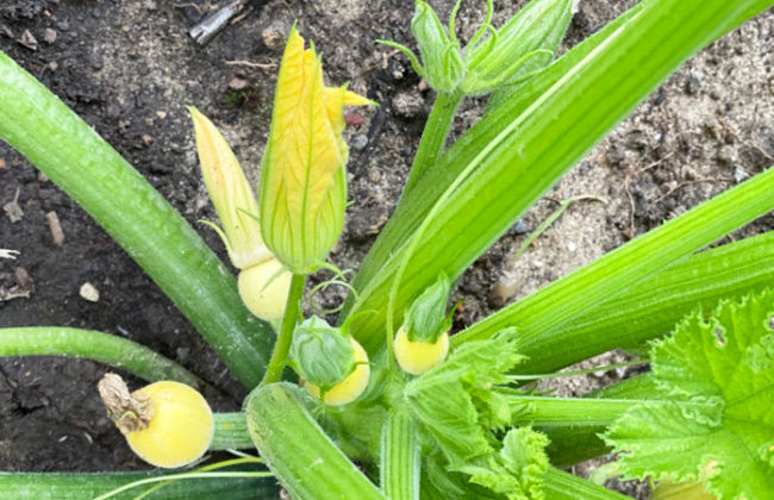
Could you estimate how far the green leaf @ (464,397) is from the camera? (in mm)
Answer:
577 mm
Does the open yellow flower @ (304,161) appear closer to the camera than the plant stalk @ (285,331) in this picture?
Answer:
yep
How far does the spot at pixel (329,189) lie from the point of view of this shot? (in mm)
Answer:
577 mm
